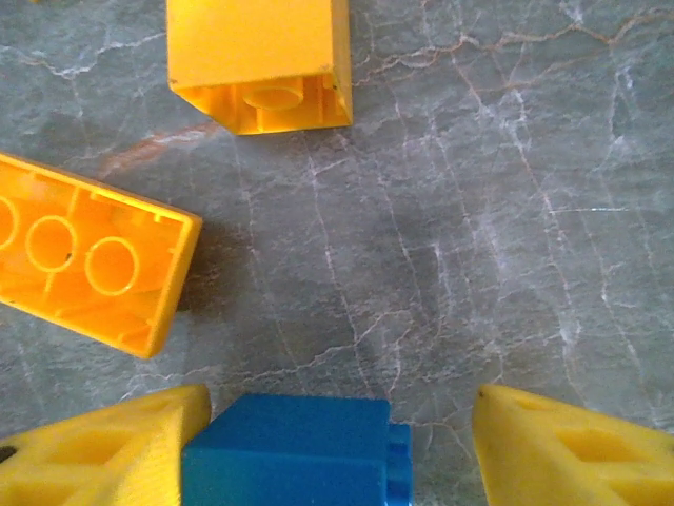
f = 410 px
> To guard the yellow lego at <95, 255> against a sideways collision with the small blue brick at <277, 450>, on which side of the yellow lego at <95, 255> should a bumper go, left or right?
Right
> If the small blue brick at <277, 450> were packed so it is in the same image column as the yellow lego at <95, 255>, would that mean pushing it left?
Yes
